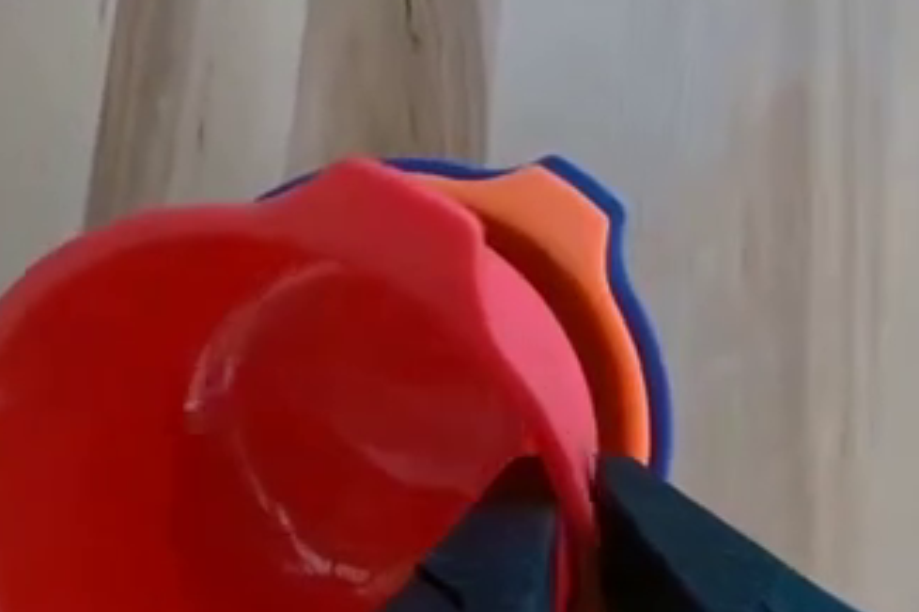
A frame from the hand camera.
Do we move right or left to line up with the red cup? left
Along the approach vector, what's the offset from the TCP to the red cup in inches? approx. 0.7 inches
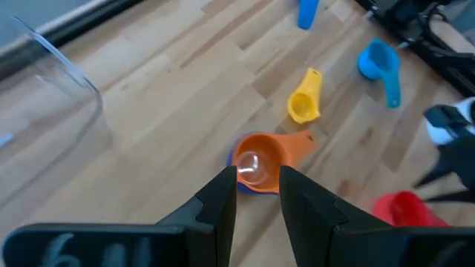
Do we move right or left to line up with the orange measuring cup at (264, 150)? right
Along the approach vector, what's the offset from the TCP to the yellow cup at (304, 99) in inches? approx. 12.6 inches
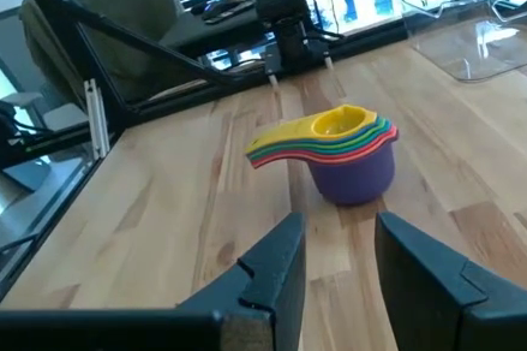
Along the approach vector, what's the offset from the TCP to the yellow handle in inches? approx. 10.3 inches
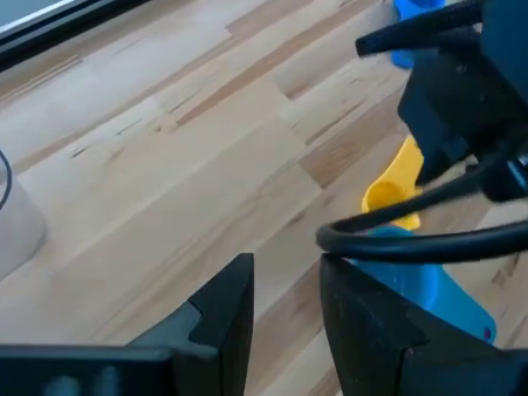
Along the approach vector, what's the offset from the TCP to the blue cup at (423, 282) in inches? approx. 6.0 inches
